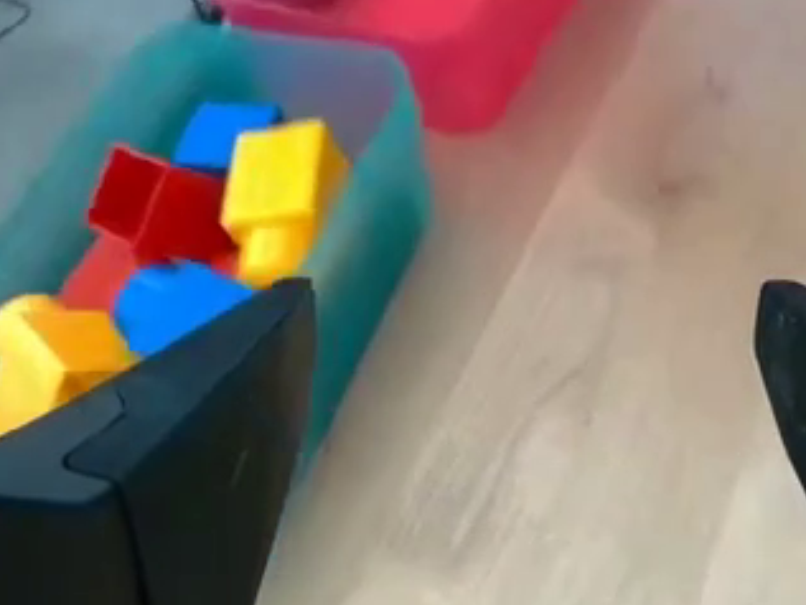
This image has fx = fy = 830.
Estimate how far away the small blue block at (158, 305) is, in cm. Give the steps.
Actual size: about 3.5 cm
Endpoints: (119, 329), (215, 272)
Size in the image = sqrt((215 - 119)^2 + (329 - 272)^2) = 112 px
Distance = focal length * actual size / size in the image = 830 * 3.5 / 112 = 25.9 cm
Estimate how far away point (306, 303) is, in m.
0.100
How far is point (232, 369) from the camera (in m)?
0.079
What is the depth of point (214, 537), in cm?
7.4
